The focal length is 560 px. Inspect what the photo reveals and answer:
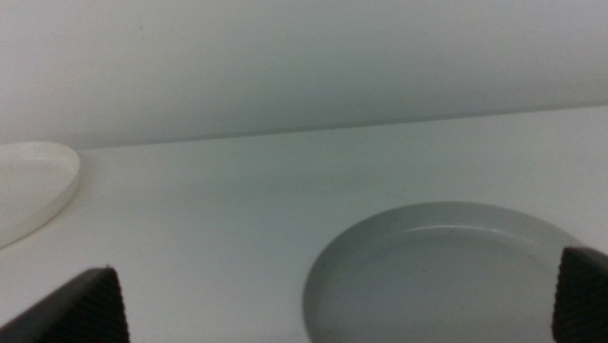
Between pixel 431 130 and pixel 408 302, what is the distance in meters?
0.266

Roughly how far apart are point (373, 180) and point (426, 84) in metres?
0.183

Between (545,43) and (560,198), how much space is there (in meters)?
0.229

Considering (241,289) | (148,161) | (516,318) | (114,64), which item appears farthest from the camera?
(114,64)

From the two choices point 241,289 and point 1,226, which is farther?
point 1,226

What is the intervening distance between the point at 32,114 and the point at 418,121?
45.2cm

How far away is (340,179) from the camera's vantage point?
0.508 meters

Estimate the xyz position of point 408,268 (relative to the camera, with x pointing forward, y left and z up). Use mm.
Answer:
(386, -73, -67)

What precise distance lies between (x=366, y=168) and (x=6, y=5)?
0.419 m

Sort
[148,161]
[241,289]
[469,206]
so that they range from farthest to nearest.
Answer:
[148,161], [469,206], [241,289]

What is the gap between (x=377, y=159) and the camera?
536 mm

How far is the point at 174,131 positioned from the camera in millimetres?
667

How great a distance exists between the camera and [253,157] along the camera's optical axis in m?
0.566

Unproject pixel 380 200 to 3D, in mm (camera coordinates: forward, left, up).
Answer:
(467, -64, -24)

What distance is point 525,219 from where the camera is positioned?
0.406 metres

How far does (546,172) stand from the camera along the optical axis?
1.568ft

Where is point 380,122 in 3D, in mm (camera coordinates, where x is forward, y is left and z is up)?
(654, -90, 57)

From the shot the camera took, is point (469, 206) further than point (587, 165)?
No

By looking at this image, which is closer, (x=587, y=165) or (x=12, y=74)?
(x=587, y=165)

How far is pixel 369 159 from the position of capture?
0.537m

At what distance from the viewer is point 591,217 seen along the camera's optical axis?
41.5 cm

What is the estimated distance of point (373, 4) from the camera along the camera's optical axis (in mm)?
582

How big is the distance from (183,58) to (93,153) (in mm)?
142
